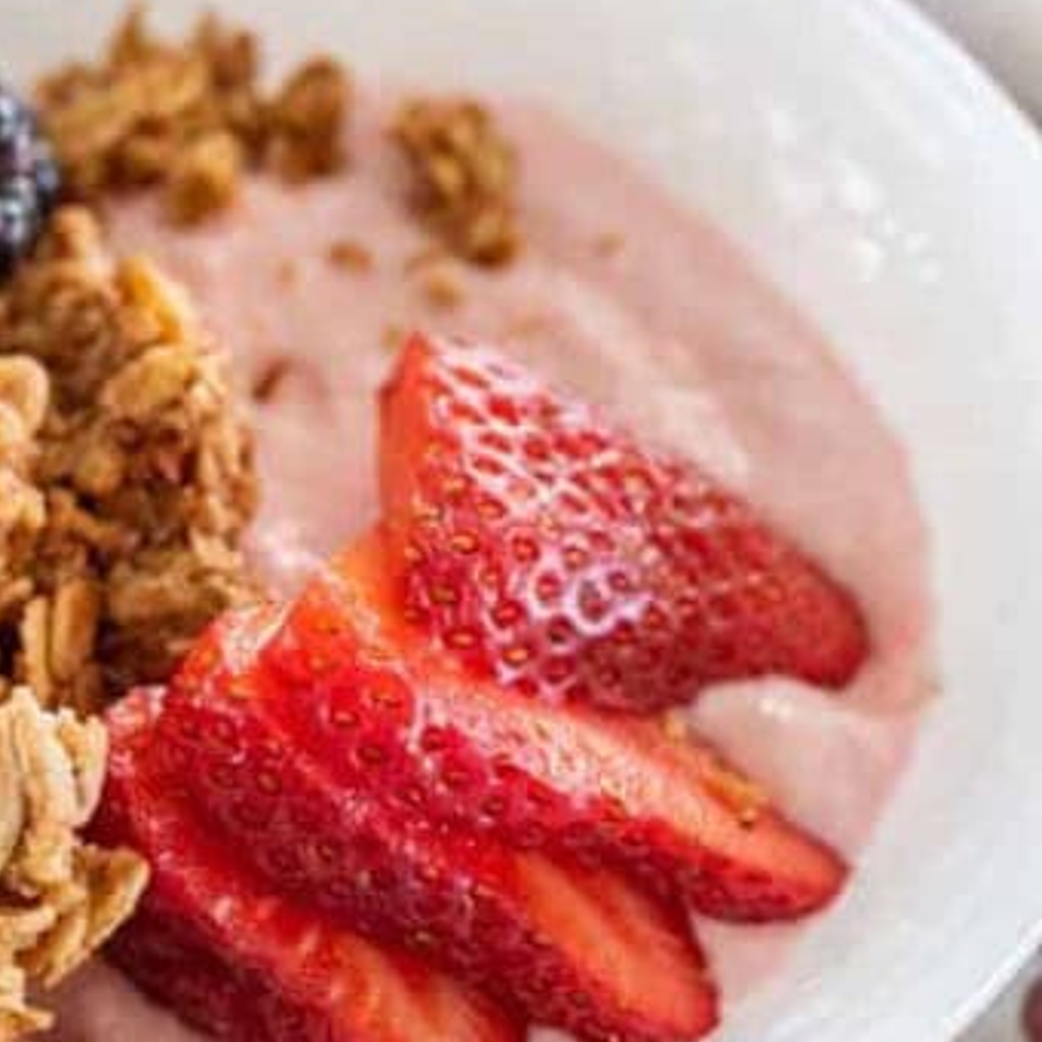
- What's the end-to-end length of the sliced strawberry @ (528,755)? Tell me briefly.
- The span of the sliced strawberry @ (528,755) along its longest direction is 4cm.
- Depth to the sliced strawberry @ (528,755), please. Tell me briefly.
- The sliced strawberry @ (528,755) sits 35cm from the camera.
